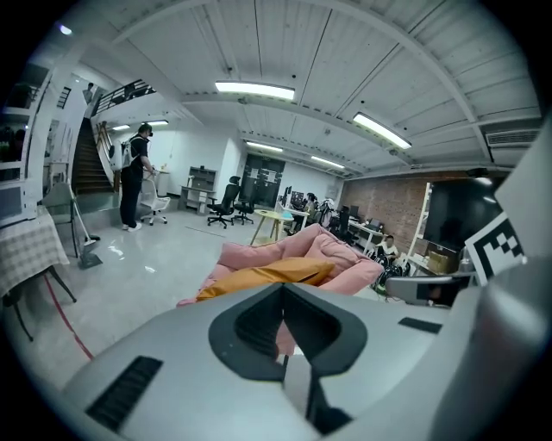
- how far away is the surface at column 209, row 231 from the surface at column 160, row 177
Reply in plain English.
- Measured point to point, the surface at column 160, row 177 and the surface at column 209, row 231 are 2.61 meters apart.
- depth of the surface at column 203, row 127
Reply in plain English.
- Seen from the camera, the surface at column 203, row 127 lies at a depth of 3.12 meters.
- Taking 2 meters as the threshold, is the surface at column 367, row 236 beyond it from the camera?
- Yes
- how about the surface at column 309, row 105, is it farther than 0.8 meters from the camera
- Yes
- Depth to the surface at column 160, row 177, please. Reply in plain English.
- The surface at column 160, row 177 lies at roughly 2.97 meters from the camera.
- Quick one: depth of the surface at column 209, row 231? Reply in plain English.
- The z-distance from the camera to the surface at column 209, row 231 is 2.42 meters.
- What's the distance between the surface at column 367, row 236 and the surface at column 261, row 260? Reply in plain English.
- Going straight from the surface at column 367, row 236 to the surface at column 261, row 260 covers 3.92 meters.
- Give me the range from the camera to the surface at column 281, row 169. Reply in plain English.
- The distance from the camera to the surface at column 281, row 169 is 4.82 meters.
